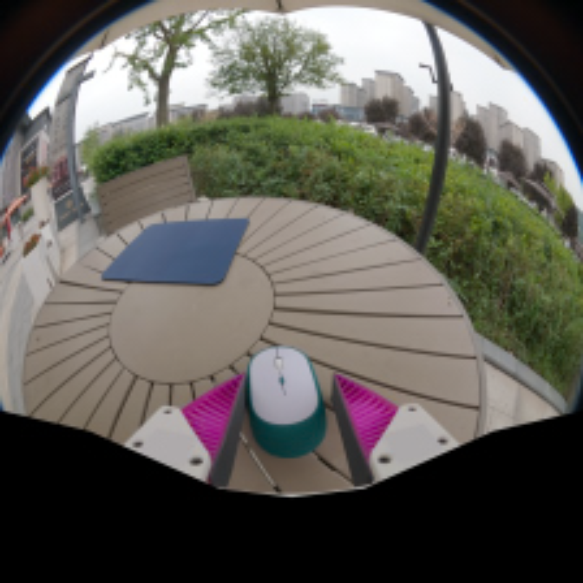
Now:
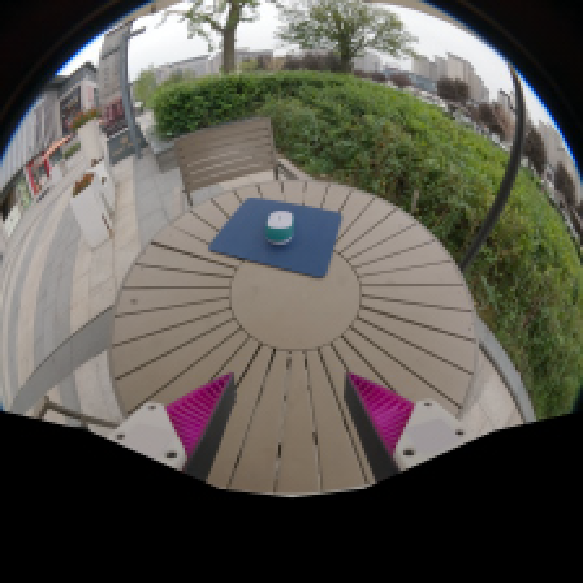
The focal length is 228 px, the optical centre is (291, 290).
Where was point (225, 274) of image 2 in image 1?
[110, 300]
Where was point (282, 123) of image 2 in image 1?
[210, 172]
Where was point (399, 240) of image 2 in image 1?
[323, 231]
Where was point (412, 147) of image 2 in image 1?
[339, 167]
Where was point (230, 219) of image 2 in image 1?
[128, 246]
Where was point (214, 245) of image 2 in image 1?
[107, 273]
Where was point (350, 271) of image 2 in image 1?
[258, 271]
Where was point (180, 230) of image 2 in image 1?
[84, 265]
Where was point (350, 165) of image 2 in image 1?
hidden
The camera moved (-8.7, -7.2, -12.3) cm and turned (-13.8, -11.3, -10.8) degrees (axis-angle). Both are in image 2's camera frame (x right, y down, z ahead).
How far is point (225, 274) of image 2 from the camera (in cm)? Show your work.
In image 1: (110, 300)
Lens distortion: too large to triangulate
Estimated depth: about 43.3 cm
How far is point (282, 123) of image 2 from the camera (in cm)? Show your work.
In image 1: (210, 172)
Lens distortion: too large to triangulate
Estimated depth: about 208.1 cm
